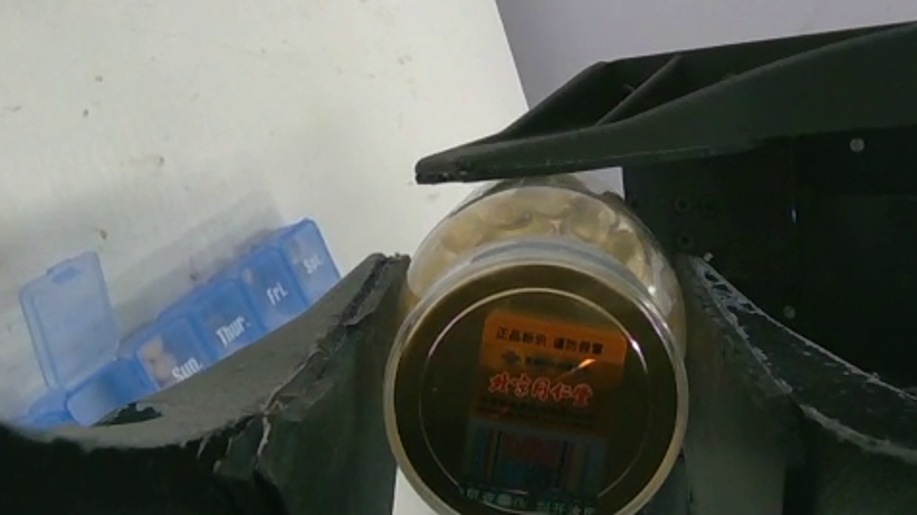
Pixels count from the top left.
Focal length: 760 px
Work out how far the bottle at (x=537, y=408) is from the lid at (x=68, y=308).
A: 9.8 cm
B: 19.0 cm
B: 19.0 cm
Tell me the distance from the viewpoint to the lid at (x=68, y=308).
A: 23.3 cm
B: 42.9 cm
C: 78.9 cm
D: 12.7 cm
A: 23.3 cm
How wide does the hand have to open to take the lid at (x=68, y=308)?
A: 2.5 cm
B: 5.1 cm
C: 1.3 cm
A: 2.5 cm
